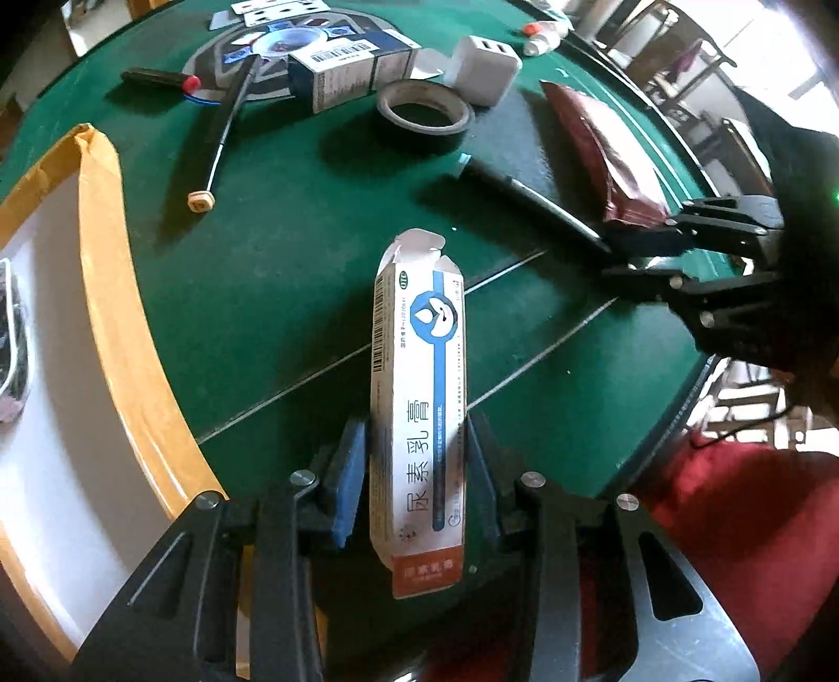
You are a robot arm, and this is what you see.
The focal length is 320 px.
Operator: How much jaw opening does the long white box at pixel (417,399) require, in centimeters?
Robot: approximately 3 cm
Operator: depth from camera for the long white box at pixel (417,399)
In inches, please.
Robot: approximately 4 in
